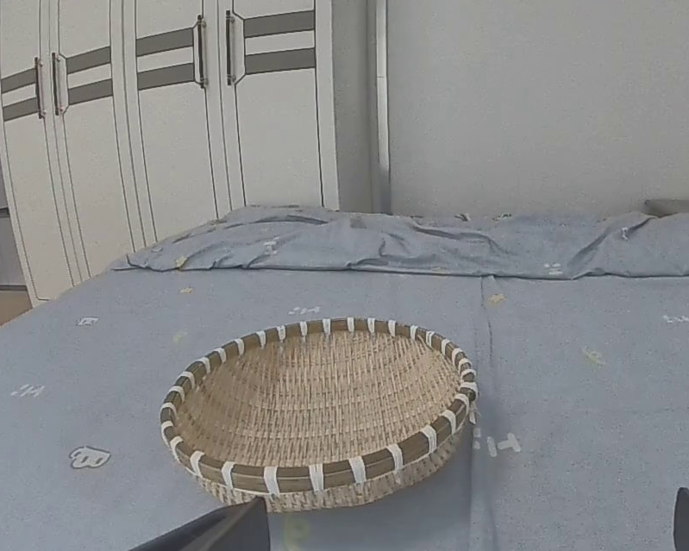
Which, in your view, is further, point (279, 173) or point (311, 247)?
point (279, 173)

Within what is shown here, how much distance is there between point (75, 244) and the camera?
1843 millimetres

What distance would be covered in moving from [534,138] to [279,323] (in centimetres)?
147.6

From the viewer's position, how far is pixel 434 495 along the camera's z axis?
0.34 meters

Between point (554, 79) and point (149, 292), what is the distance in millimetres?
1653

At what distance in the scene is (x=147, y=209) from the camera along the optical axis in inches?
66.35

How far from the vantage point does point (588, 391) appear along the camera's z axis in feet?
1.44

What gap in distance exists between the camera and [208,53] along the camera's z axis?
1.44m

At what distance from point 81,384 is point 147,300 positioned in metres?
0.32

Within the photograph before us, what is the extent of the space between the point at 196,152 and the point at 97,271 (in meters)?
0.71

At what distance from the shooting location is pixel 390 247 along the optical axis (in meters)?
0.95

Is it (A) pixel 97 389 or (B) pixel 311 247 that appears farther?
(B) pixel 311 247

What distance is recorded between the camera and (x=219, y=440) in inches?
16.34

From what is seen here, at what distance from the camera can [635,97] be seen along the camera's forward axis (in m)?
1.53

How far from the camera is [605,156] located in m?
1.64

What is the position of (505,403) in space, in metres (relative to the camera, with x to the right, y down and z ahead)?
(0.166, 0.138, 0.440)

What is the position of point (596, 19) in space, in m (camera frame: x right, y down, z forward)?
(0.973, -1.084, 1.484)

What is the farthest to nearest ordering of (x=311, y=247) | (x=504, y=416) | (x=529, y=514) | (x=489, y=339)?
(x=311, y=247) > (x=489, y=339) > (x=504, y=416) > (x=529, y=514)

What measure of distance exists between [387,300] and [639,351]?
0.42m

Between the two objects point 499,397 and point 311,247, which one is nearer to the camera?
point 499,397

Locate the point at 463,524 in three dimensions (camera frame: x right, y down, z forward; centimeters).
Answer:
(8.1, 19.0, 30.2)

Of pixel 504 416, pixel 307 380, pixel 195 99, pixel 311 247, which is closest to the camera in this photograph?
pixel 504 416

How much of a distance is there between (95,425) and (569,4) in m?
2.01
